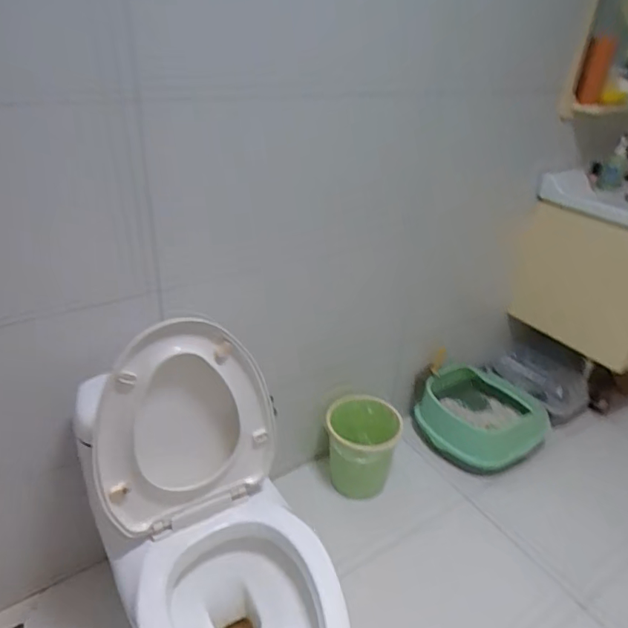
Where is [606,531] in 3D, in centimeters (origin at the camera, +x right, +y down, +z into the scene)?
(83.4, 61.8, 143.4)

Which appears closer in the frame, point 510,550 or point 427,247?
point 510,550

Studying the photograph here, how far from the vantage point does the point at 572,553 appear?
1380 millimetres

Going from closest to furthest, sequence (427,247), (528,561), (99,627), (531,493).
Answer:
(99,627)
(528,561)
(531,493)
(427,247)

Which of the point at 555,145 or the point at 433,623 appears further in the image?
the point at 555,145

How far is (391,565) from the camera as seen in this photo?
4.529 feet

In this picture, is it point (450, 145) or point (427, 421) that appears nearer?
point (450, 145)

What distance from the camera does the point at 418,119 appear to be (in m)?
1.210

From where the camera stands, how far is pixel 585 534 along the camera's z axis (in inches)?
56.07

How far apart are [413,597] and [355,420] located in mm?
494

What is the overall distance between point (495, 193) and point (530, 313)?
1.581ft

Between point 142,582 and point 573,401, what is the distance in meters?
1.436

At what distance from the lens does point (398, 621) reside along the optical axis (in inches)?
50.35

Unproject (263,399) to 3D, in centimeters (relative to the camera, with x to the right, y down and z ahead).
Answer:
(-10.5, 17.9, 104.6)

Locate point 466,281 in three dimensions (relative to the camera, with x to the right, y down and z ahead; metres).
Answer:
(0.573, -0.122, 1.864)

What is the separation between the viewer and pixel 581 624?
4.041 ft

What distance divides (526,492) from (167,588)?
3.576 feet

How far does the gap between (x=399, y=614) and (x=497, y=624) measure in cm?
23.8

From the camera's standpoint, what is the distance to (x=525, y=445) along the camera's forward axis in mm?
1622

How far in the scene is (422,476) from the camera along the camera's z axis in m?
1.611

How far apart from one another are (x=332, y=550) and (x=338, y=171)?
3.428 feet

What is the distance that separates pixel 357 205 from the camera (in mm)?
1457

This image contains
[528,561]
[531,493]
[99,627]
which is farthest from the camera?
[531,493]
